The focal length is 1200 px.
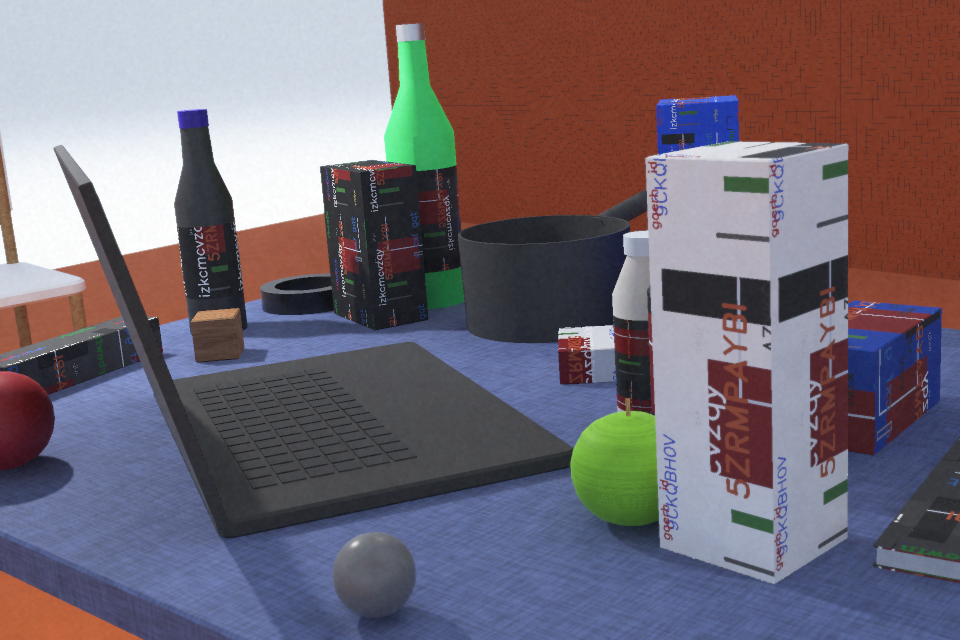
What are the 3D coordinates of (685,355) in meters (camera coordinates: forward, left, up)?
(0.626, -0.107, -0.019)

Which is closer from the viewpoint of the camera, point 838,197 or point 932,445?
point 838,197

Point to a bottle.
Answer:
[434,163]

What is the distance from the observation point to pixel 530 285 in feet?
3.649

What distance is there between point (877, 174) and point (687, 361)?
149.95 inches

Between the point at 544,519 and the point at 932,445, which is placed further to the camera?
the point at 932,445

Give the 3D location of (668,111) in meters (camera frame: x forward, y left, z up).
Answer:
(1.045, -0.164, 0.182)

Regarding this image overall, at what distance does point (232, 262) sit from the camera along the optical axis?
4.074 feet

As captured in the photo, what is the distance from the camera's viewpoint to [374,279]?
121.0 centimetres

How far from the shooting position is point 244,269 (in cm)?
516.8

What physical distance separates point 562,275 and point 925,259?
332.7 centimetres

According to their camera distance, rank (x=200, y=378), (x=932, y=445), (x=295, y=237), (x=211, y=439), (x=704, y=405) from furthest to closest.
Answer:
(x=295, y=237) > (x=200, y=378) > (x=211, y=439) > (x=932, y=445) > (x=704, y=405)

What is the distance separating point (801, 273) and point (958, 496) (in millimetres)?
185

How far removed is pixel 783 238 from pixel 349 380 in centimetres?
50.1

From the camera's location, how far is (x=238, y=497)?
75.7 centimetres

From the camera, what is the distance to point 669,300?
0.626 meters

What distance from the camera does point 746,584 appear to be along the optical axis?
0.619m

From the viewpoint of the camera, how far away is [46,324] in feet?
14.282
